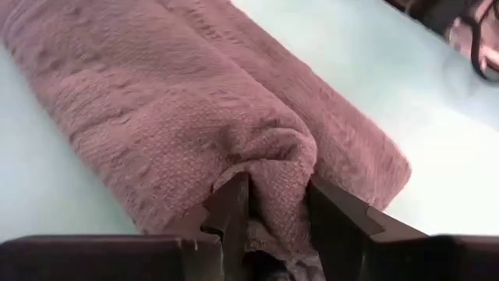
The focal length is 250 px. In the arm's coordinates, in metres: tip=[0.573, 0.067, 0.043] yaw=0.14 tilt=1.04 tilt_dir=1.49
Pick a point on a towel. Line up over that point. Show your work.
Towel: at (272, 168)
Spot straight below the gripper: (274, 183)
Offset right in the picture: about -0.007 m
Offset up in the picture: about 0.000 m
Picture right, in the arm's axes = (cos(yaw), sin(yaw)) = (cos(0.14), sin(0.14)) = (0.990, 0.140)
Picture up, in the arm's axes = (-sin(yaw), cos(yaw)) = (-0.140, 0.990)
Move = offset right * picture right + offset up * picture up = -0.007 * (0.990, 0.140) + 0.000 * (-0.140, 0.990) = (-0.007, -0.001) m
New position = tip + move = (0.573, 0.067) + (-0.007, -0.001) = (0.566, 0.066) m
Length of the move = sqrt((-0.007)^2 + (-0.001)^2) = 0.007 m
Lined up to begin with (within 0.02 m)? 0.007 < 0.02, so yes
